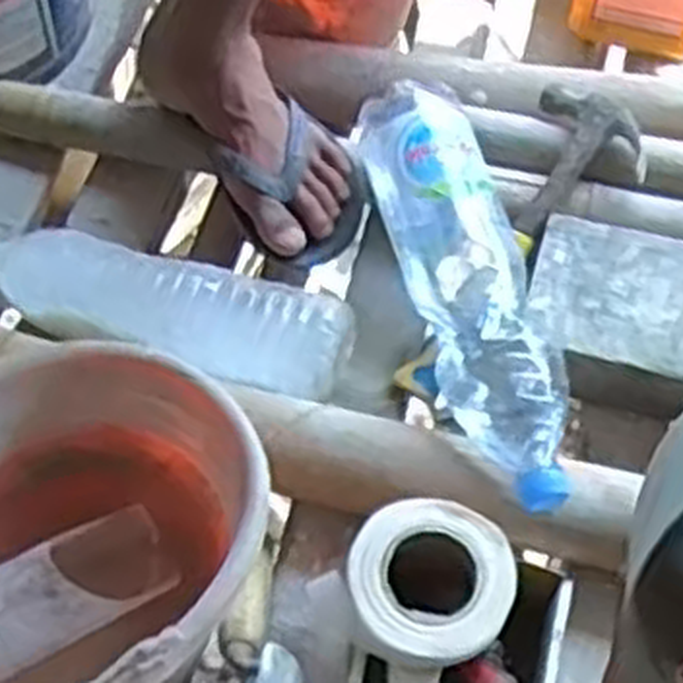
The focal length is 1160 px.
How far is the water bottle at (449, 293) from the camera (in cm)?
83.7
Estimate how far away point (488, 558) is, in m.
0.711
